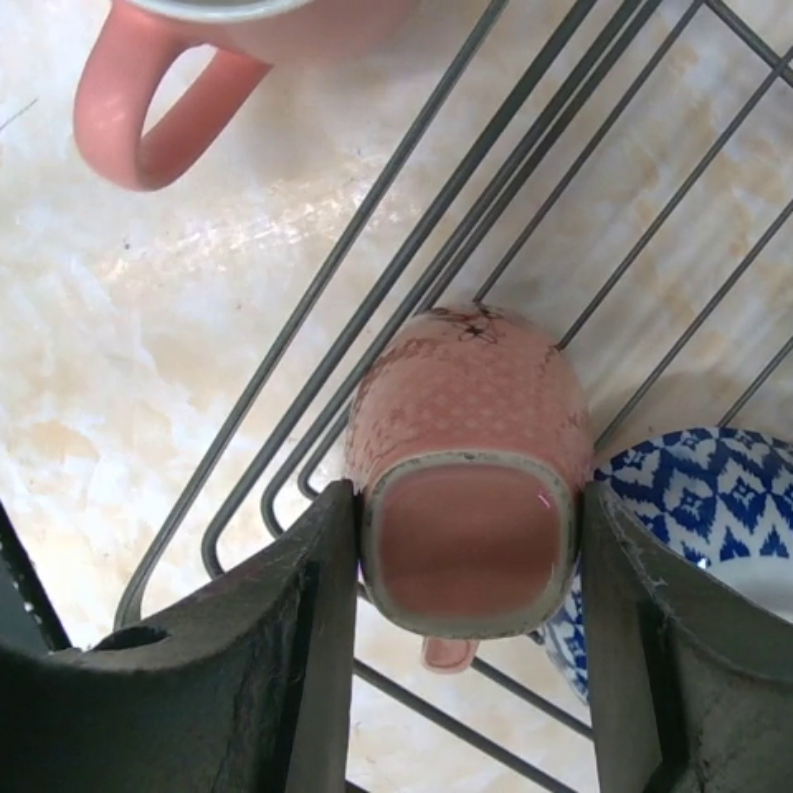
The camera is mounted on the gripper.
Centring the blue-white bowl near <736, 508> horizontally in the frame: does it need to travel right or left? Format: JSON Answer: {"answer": "left"}
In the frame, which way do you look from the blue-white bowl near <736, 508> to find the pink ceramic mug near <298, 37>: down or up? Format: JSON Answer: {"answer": "up"}
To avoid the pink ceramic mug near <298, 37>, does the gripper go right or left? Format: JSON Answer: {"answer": "right"}
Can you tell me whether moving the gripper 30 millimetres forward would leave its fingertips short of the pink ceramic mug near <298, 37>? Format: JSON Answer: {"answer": true}
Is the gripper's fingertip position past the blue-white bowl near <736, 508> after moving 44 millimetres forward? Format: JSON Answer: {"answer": true}
